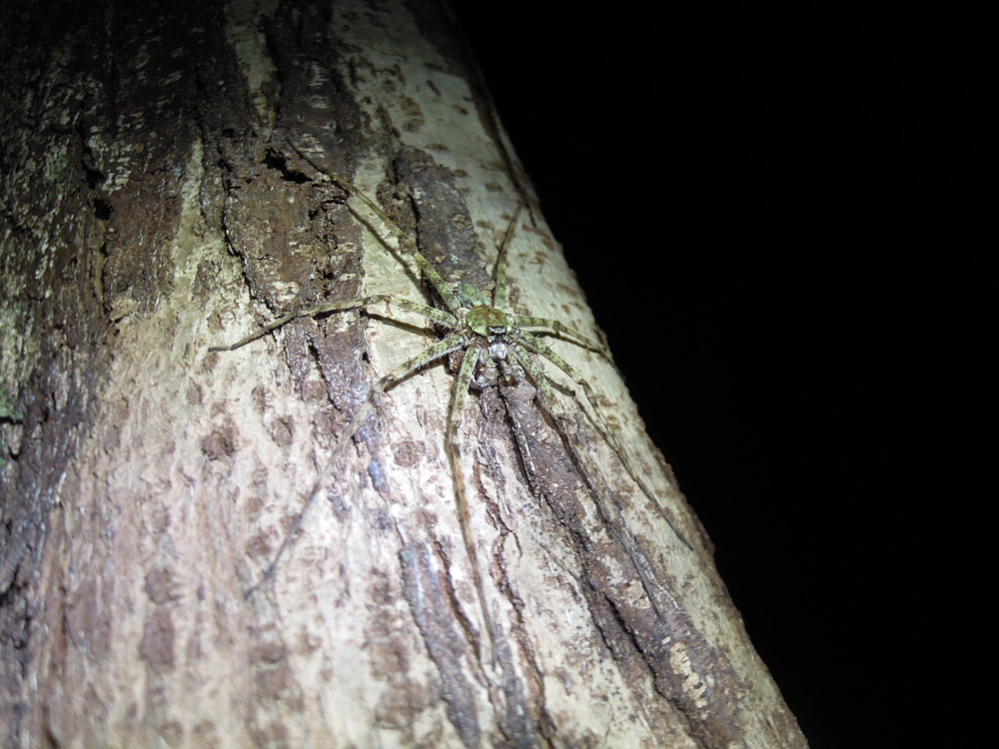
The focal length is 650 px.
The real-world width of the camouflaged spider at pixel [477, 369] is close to 9 cm.
